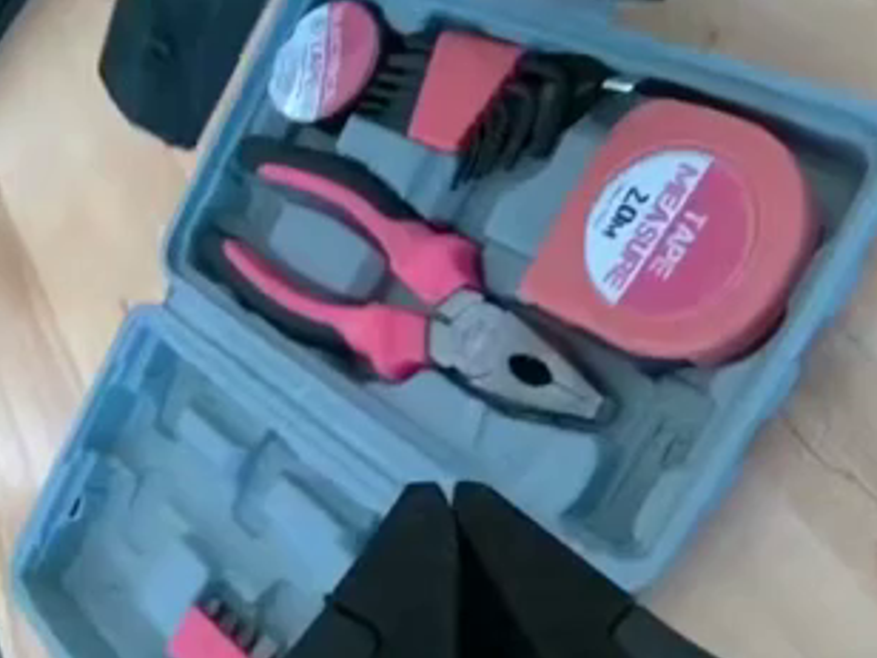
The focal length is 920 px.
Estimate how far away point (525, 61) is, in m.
0.253
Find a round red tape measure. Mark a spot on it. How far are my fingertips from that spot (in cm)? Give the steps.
Where the fingertips would meet: pixel (463, 542), depth ≈ 10.9 cm
Round red tape measure: pixel (679, 243), depth ≈ 21.4 cm
Forward = object depth − fingertip depth = 21.4 − 10.9 = 10.5 cm
Right of the fingertips ≈ 6.0 cm
Down from the fingertips ≈ -5.2 cm
Total distance = √(forward² + right² + down²) = √(10.5² + 6.0² + (-5.2)²) = 13.2 cm
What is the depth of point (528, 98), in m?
0.247
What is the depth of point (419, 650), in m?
0.067
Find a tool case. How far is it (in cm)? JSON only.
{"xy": [243, 454], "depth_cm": 30.4}
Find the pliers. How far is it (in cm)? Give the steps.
Location: (471, 340)
Edges: (366, 363), (455, 234)
Apparent size = √((455 − 366)² + (363 − 234)²) = 157 px
Real size ≈ 4.4 cm
Depth = focal length × real size ÷ apparent size = 920 × 4.4 ÷ 157 = 25.8 cm
